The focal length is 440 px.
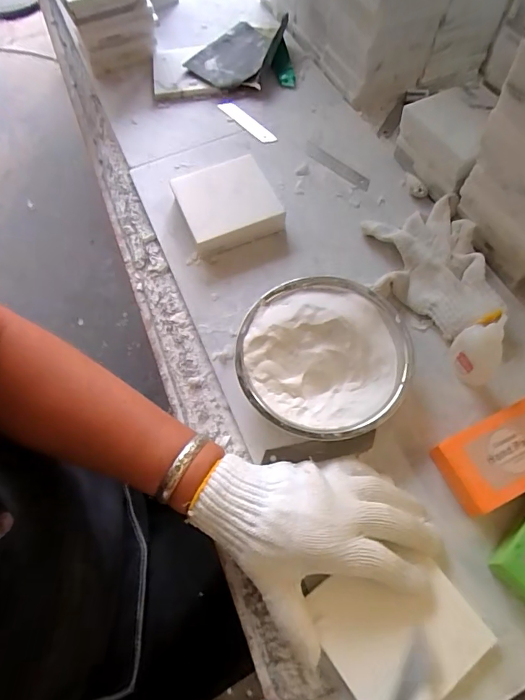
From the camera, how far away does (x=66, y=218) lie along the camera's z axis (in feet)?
5.193

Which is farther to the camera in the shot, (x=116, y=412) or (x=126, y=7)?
(x=126, y=7)

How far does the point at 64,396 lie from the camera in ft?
1.042

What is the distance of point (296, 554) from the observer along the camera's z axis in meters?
0.310

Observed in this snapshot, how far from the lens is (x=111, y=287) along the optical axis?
1466 millimetres

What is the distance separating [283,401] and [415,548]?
0.486 feet

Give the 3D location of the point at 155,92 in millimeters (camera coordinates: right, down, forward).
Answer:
(-148, -357, 602)

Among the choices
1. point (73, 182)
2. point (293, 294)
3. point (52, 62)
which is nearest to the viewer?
point (293, 294)

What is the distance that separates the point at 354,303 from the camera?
408mm

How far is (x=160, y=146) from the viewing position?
0.561 metres

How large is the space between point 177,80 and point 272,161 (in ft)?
0.693

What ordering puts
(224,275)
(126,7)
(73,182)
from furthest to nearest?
(73,182), (126,7), (224,275)

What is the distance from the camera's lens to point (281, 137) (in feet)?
1.845

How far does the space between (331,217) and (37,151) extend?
1653 millimetres

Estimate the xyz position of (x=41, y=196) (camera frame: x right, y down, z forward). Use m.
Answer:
(-0.822, -0.578, 1.660)

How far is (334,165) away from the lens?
0.536 metres

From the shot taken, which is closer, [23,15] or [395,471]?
[395,471]

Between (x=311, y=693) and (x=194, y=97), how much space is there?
0.659 meters

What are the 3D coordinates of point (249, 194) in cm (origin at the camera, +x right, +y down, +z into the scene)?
(-1.4, -17.1, 48.0)

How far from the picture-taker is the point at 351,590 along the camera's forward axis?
0.333 metres

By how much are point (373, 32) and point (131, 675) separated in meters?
0.694

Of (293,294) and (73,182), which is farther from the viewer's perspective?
(73,182)

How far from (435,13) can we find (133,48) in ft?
1.342
